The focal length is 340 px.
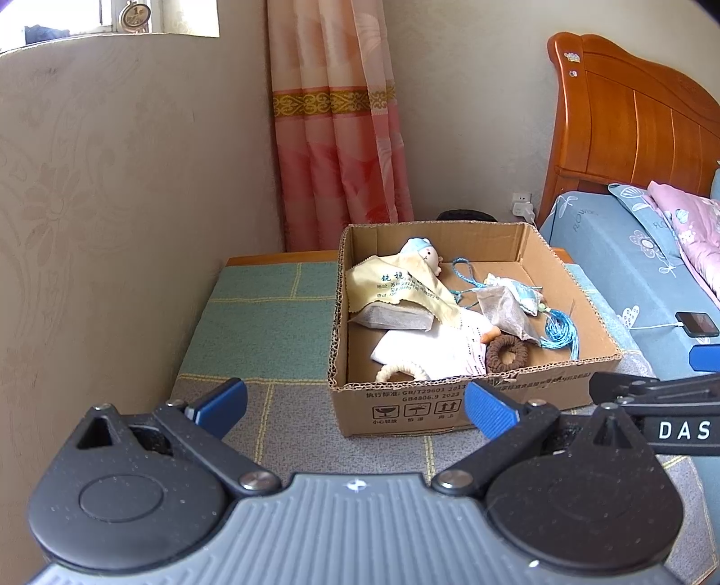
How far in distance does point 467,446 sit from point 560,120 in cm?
113.5

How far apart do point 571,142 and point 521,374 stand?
1067 mm

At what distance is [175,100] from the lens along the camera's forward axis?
309mm

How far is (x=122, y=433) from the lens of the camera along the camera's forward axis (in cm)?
6.8

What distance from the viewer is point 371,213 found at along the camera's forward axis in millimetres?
857

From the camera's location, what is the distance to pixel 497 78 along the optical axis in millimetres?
906

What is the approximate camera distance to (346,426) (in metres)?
0.26

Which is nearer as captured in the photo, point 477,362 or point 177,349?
point 477,362

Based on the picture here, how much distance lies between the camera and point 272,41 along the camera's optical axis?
577mm

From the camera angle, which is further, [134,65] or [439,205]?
[439,205]

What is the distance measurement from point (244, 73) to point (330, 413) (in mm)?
611

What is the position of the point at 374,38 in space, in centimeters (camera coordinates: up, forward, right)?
(62.4, 61.0, 4.5)

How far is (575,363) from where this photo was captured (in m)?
0.21

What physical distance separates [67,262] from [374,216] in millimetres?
759

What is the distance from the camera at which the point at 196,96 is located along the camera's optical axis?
14.07 inches

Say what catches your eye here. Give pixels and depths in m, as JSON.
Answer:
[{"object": "cardboard box", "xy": [454, 408], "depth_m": 0.243}]

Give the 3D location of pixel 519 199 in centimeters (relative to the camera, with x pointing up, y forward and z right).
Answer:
(41.9, 120.1, 66.4)

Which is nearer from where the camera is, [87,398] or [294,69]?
[87,398]
